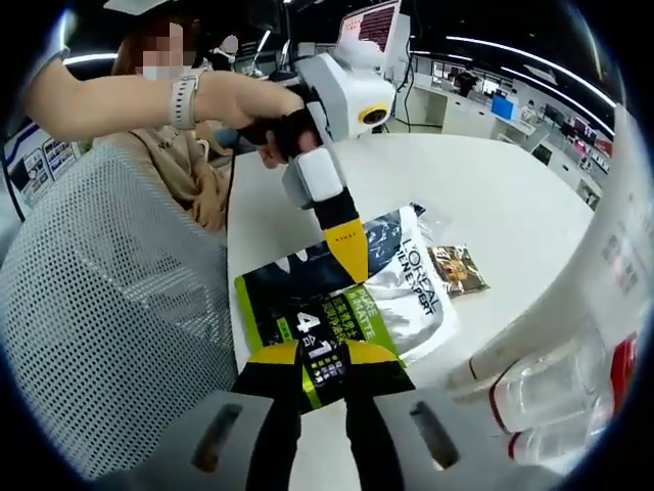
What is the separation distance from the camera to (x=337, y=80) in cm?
11.7

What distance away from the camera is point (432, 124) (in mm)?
2806

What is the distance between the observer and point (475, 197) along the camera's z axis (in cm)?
27.8

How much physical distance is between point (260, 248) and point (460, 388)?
0.734ft

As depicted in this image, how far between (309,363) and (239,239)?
6.09 inches

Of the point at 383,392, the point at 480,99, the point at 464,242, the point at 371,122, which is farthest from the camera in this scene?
the point at 480,99

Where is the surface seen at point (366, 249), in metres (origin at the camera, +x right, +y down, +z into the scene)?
(0.028, 0.002, 0.146)

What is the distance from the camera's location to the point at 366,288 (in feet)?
0.506

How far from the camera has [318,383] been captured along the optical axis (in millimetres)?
121

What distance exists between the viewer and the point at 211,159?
1.213 metres

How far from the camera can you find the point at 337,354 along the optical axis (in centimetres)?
13.1

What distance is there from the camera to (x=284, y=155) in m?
0.171

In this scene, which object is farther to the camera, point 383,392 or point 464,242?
point 464,242

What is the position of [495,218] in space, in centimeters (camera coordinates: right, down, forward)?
(25.2, -4.1, 24.4)

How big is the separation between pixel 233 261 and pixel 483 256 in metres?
0.274

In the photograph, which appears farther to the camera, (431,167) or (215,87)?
(431,167)

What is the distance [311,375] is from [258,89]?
210mm
